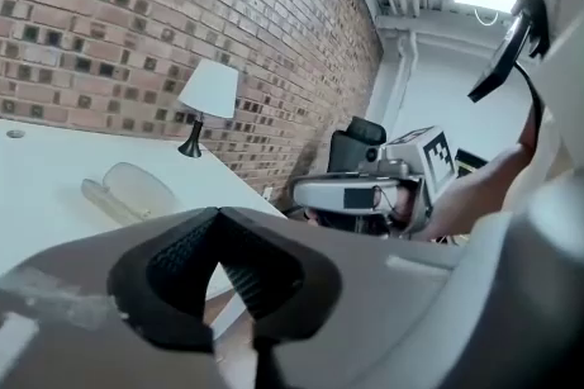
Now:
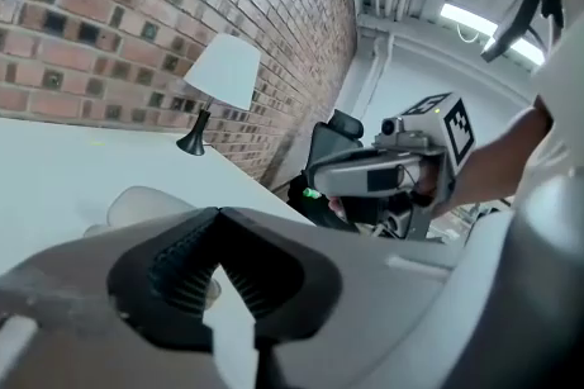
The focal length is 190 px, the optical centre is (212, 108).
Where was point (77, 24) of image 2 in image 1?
[98, 64]
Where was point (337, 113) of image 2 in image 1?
[356, 120]
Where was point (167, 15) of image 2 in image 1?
[163, 51]
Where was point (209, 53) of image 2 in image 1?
[195, 78]
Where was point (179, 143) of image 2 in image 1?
[180, 149]
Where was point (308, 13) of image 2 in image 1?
[306, 25]
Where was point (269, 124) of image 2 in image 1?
[281, 135]
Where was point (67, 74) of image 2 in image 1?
[94, 97]
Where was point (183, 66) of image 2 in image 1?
[179, 87]
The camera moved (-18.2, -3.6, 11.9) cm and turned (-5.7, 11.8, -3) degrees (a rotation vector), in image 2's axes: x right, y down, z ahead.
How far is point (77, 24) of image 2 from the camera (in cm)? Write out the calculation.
Same point in image 1: (98, 64)
Lens distortion: too large to triangulate
Depth: about 35.4 cm
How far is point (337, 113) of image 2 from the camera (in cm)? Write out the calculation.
Same point in image 1: (356, 120)
Lens distortion: too large to triangulate
Depth: about 136.0 cm
